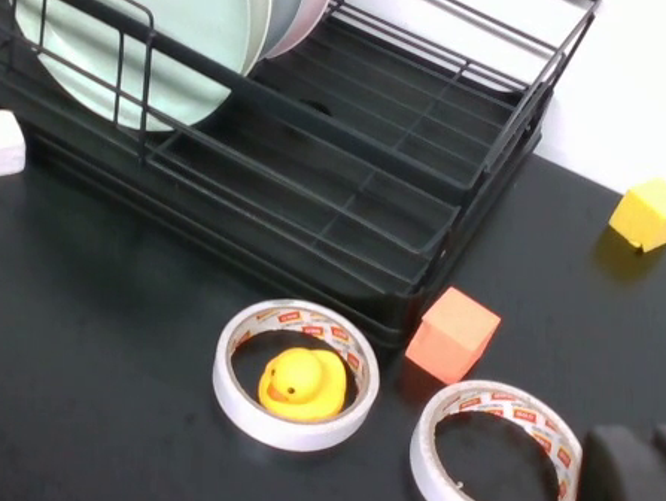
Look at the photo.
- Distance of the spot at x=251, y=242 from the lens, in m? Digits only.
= 0.582
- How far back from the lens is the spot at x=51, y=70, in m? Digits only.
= 0.624
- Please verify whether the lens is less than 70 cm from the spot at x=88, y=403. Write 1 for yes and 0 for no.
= 1
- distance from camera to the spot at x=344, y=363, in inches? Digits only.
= 21.5
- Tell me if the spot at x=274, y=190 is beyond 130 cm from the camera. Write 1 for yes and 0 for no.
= 0
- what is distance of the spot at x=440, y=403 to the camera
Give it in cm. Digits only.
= 51.8
